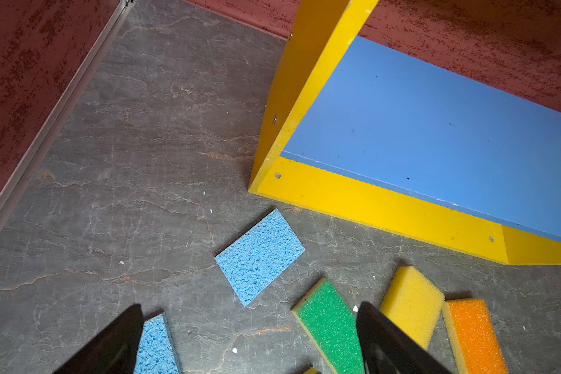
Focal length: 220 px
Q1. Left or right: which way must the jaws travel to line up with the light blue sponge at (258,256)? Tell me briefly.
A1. It's right for the light blue sponge at (258,256).

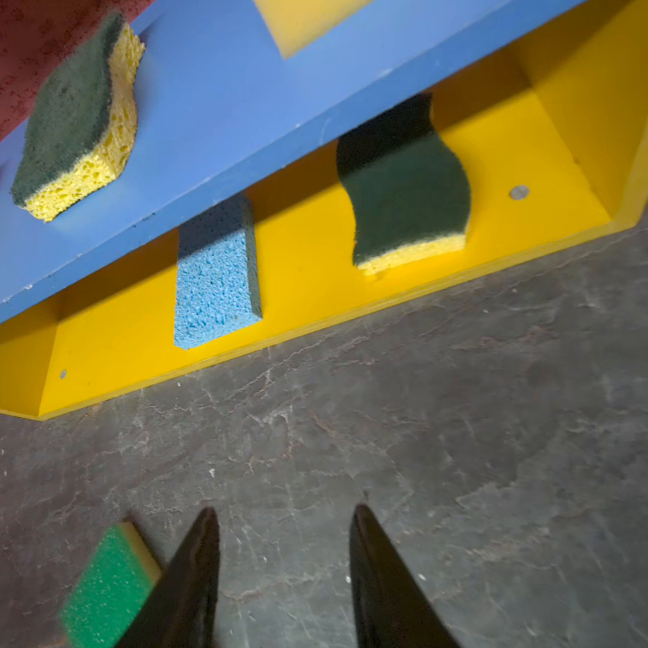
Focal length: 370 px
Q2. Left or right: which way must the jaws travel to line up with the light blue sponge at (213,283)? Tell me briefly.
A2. It's left for the light blue sponge at (213,283).

